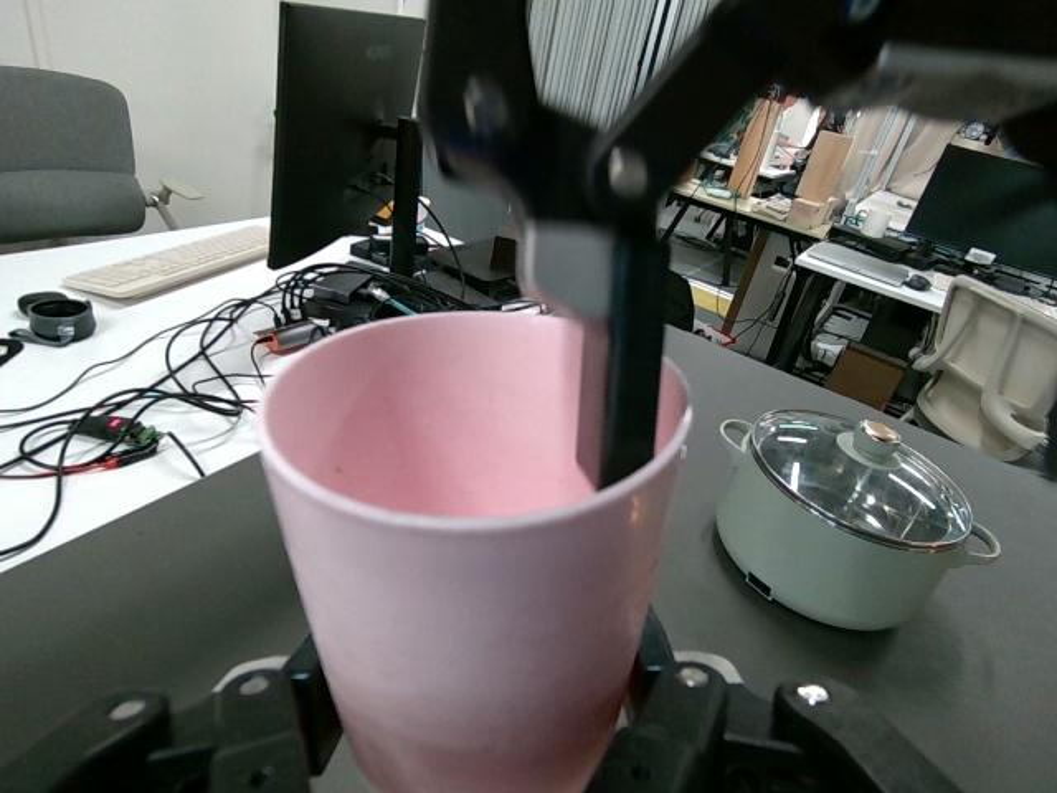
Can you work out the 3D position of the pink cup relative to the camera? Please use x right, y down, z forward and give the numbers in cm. (-0.7, 2.3, 8.1)
